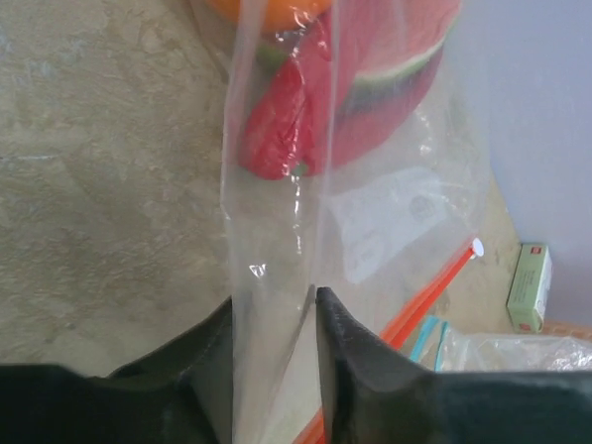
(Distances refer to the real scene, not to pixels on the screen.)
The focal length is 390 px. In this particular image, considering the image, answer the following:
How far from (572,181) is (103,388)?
1.666 ft

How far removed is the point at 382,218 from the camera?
0.279 m

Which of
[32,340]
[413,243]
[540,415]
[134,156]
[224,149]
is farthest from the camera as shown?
[413,243]

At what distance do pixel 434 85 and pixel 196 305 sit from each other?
28.3 cm

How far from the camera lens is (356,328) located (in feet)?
0.330

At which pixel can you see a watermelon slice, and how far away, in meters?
(389, 59), 0.191 meters

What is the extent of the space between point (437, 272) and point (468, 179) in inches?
4.57

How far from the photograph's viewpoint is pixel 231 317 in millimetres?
111

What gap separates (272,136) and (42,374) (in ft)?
0.438

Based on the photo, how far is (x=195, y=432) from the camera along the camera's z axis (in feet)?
0.208

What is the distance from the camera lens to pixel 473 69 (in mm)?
358

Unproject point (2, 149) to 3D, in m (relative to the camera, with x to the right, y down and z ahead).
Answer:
(-0.090, -0.022, 0.120)

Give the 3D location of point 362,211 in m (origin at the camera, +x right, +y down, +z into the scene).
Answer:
(0.045, -0.007, 0.260)

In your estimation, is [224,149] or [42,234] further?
[224,149]

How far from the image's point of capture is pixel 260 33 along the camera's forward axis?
15.7 cm

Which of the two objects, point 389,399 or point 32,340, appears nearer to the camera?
point 389,399

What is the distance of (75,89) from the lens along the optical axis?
0.134 meters

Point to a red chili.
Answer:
(280, 130)

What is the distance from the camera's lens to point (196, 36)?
0.168 meters
